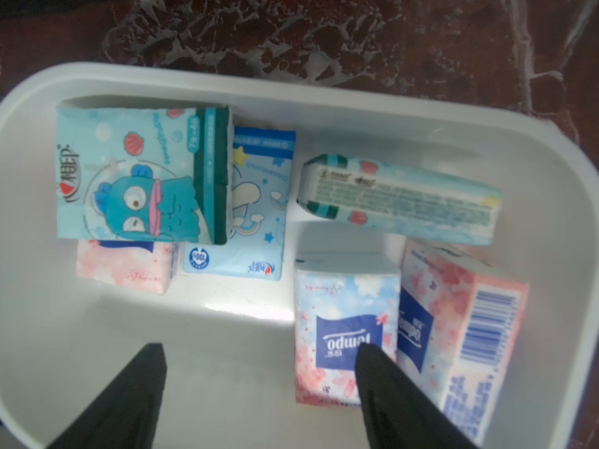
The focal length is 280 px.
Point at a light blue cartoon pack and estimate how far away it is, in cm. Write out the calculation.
Position in the image: (250, 256)
Edges: (231, 275), (246, 127)
Span in the image = √((246 - 231)² + (275 - 127)²) = 149 px
Actual span ≈ 7.1 cm
Depth = focal length · actual span / span in the image = 280 · 7.1 / 149 = 13.3 cm
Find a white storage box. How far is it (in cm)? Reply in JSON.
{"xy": [63, 329], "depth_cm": 16.0}
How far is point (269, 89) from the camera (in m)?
0.100
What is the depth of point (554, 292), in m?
0.103
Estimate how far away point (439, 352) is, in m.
0.118
